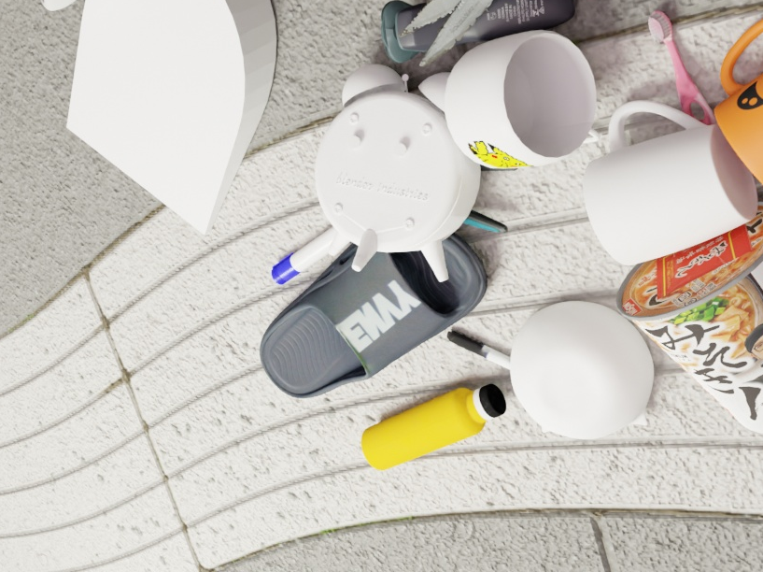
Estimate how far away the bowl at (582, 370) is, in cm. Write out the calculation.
Edge pixels: (508, 369), (654, 369)
Physical span across the view: about 11.6 cm
Span in pixels = 654 - 508 = 146 px
Focal length: about 860 px
Distance from the camera = focal length * physical span / span in pixels = 860 * 11.6 / 146 = 68.3 cm
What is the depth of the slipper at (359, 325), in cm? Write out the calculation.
Edge pixels: (265, 372), (467, 243)
Physical span across the view: about 21.3 cm
Span in pixels = sqrt((467 - 265)^2 + (372 - 243)^2) = 240 px
Distance from the camera = focal length * physical span / span in pixels = 860 * 21.3 / 240 = 76.3 cm
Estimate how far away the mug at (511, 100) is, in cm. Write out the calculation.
Edge pixels: (443, 99), (596, 99)
Physical span across the view: about 11.0 cm
Span in pixels = 596 - 443 = 153 px
Distance from the camera = focal length * physical span / span in pixels = 860 * 11.0 / 153 = 61.8 cm
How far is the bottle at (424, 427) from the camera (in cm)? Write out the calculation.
Edge pixels: (363, 455), (503, 396)
Physical span across the view: about 13.7 cm
Span in pixels = sqrt((503 - 363)^2 + (455 - 396)^2) = 152 px
Distance from the camera = focal length * physical span / span in pixels = 860 * 13.7 / 152 = 77.5 cm
